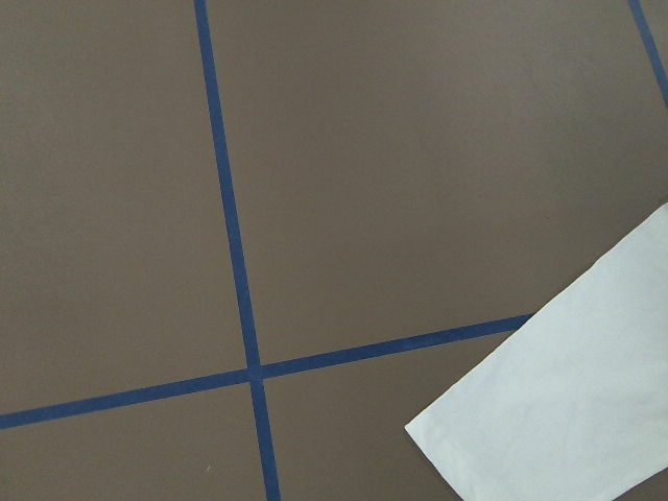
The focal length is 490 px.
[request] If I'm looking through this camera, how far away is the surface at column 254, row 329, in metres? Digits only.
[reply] 0.372
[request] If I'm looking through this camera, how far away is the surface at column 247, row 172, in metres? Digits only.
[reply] 0.396
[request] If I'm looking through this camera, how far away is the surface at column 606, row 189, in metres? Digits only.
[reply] 0.412
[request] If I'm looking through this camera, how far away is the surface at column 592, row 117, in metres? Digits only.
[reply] 0.425
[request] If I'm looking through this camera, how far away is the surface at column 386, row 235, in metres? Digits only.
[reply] 0.393
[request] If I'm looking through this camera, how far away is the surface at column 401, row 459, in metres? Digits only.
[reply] 0.359
